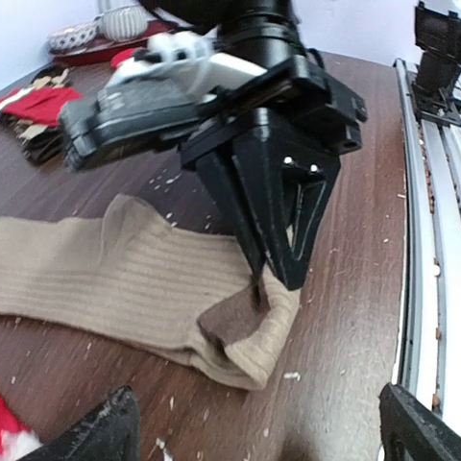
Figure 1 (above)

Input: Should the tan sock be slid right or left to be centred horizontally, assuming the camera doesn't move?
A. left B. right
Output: B.
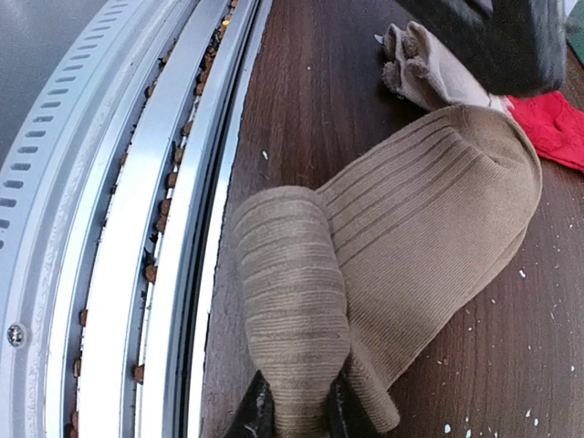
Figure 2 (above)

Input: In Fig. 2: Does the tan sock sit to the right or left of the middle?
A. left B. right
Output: B.
